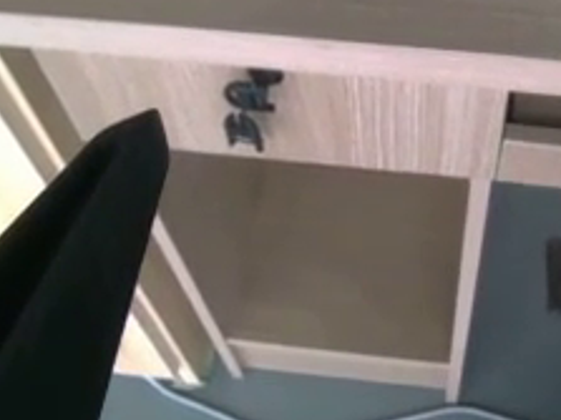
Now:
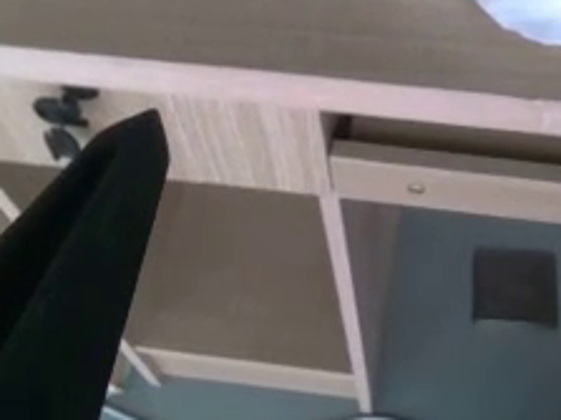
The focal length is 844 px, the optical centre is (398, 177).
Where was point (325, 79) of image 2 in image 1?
[531, 60]
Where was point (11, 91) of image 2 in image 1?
[191, 76]
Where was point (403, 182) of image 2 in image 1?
out of view
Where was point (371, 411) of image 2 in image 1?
[456, 401]
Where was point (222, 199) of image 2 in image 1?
[304, 192]
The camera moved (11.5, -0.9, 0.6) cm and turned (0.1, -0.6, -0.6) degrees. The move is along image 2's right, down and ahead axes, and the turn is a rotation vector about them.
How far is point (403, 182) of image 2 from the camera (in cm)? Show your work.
Match in image 1: out of view, so can't triangulate
Depth by eye ≈ 54.0 cm
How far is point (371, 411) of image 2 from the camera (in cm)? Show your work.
Match in image 1: (456, 401)
Lens distortion: small
Corrected for the turn = (456, 401) rotated by (-0.1, 0.6, 0.6) degrees = (463, 403)
Parallax in x = 463 − 371 = 92 px
Pixels from centre = 463 − 398 = 65 px
Depth = (focal length × move right − pixels from centre × move ahead) ÷ parallax = (844 × 11.5 − 65 × 0.6) ÷ 92 = (9706 − 39) ÷ 92 = 9667 ÷ 92 = 105.1 cm
